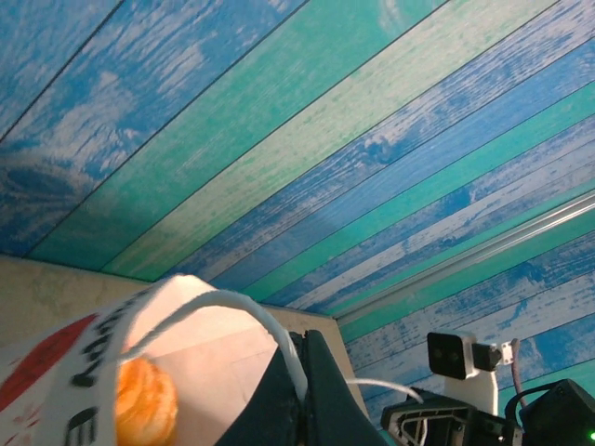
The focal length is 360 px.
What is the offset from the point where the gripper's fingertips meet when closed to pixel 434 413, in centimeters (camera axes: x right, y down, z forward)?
(11.3, 12.7, 20.7)

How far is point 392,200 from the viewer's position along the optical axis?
0.625 meters

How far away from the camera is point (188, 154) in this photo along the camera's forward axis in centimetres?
39.6

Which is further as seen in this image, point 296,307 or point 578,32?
point 296,307

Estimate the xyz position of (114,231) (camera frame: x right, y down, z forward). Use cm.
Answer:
(-23.5, 1.1, 46.0)

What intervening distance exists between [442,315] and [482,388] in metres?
0.677

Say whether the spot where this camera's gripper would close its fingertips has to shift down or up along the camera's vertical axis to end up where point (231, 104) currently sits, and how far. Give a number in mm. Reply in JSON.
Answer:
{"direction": "up", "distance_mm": 151}

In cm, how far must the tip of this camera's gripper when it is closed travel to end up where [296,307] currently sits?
85.3

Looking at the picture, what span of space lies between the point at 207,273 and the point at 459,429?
451 millimetres

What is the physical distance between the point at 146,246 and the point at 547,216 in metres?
0.918

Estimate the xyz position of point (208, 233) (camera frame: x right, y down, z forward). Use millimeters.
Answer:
(-133, 15, 534)

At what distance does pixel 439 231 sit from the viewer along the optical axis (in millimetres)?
804

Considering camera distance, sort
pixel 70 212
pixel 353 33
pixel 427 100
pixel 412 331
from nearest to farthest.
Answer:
pixel 353 33, pixel 70 212, pixel 427 100, pixel 412 331

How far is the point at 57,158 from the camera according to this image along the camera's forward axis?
34.4cm

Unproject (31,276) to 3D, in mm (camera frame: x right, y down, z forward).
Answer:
(-311, 61, 416)

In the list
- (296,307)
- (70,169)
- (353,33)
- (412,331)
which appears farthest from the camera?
(412,331)

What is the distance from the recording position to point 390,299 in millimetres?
1045

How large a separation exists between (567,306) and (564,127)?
0.452 meters

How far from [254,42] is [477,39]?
24.7 centimetres

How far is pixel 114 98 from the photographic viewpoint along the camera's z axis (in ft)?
1.027

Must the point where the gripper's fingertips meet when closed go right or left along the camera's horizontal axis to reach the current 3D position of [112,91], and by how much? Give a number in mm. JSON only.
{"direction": "left", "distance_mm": 160}

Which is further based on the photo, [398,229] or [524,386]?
[524,386]

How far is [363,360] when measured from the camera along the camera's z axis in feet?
3.406

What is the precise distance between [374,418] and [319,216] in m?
0.679

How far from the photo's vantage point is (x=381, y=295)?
1.043m

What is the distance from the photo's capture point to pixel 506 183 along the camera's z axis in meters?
0.703

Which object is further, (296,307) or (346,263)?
(296,307)
